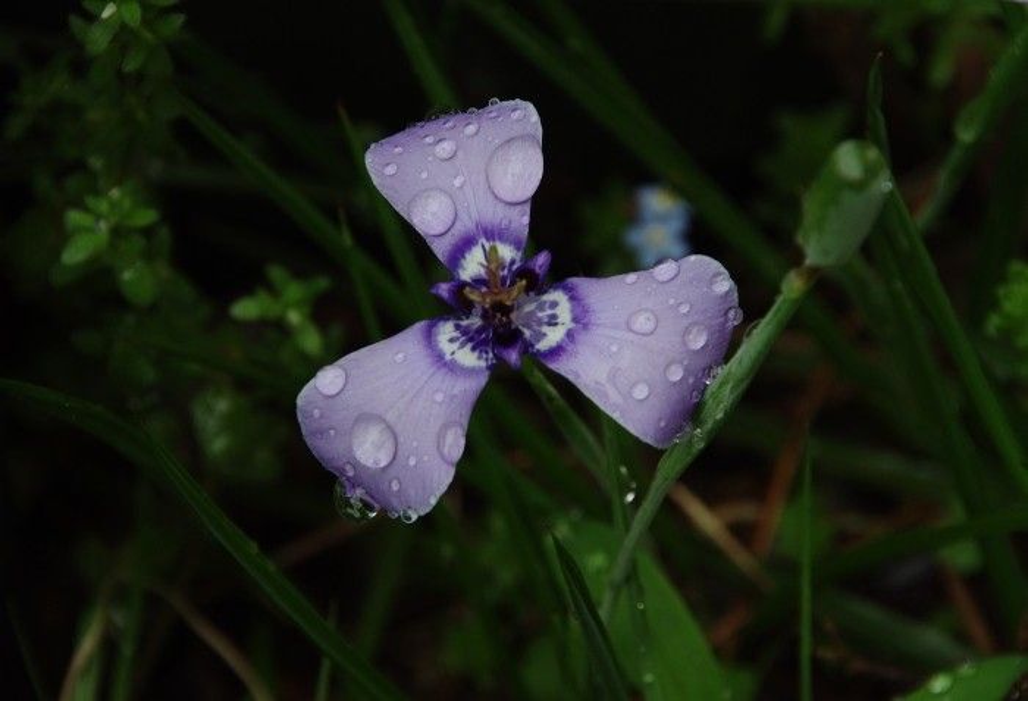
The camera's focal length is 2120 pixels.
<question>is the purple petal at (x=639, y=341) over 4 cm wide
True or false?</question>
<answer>false</answer>
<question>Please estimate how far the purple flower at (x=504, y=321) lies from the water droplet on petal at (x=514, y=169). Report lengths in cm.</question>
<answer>1.7 cm</answer>
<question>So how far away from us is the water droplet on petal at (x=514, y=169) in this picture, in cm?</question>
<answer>23.5 cm</answer>
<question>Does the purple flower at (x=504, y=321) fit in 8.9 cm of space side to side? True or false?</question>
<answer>true</answer>
